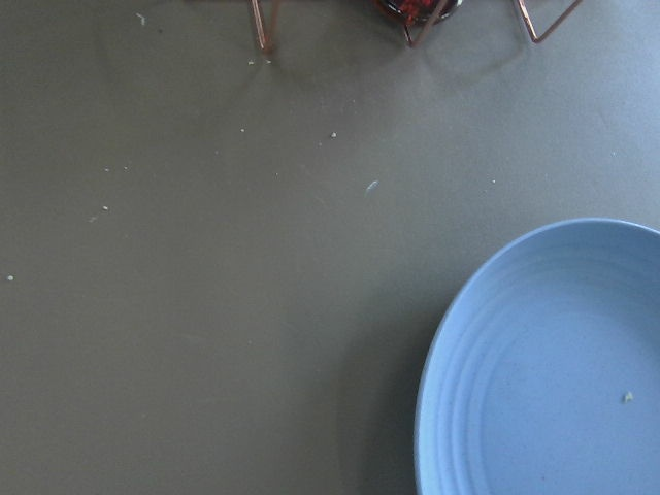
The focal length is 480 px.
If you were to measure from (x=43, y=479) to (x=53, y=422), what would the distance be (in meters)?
0.022

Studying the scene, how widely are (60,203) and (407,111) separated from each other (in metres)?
0.188

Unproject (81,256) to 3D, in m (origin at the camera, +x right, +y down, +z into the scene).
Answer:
(-0.113, 0.003, 0.218)

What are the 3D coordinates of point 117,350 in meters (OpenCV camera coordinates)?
(-0.094, 0.044, 0.212)

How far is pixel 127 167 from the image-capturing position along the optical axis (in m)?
0.232

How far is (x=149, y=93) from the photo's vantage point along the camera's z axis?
0.802 feet

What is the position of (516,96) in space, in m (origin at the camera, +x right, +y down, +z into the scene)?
(0.116, -0.096, 0.298)

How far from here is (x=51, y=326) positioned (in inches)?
8.19

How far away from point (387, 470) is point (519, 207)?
0.532ft

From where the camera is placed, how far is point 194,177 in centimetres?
23.9

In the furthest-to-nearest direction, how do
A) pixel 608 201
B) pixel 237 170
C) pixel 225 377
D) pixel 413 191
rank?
pixel 608 201, pixel 413 191, pixel 237 170, pixel 225 377

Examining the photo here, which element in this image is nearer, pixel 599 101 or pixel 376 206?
pixel 376 206

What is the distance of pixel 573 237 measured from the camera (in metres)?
0.257

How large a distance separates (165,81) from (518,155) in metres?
0.204

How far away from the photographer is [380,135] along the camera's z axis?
269mm

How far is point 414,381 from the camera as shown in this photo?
0.240 m

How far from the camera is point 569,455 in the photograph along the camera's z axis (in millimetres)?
247

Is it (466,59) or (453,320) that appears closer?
(453,320)

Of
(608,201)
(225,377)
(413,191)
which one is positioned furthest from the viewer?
(608,201)

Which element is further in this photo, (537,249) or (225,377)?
(537,249)

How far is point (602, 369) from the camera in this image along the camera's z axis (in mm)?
264

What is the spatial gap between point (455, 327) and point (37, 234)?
197mm

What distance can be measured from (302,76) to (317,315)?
0.133m
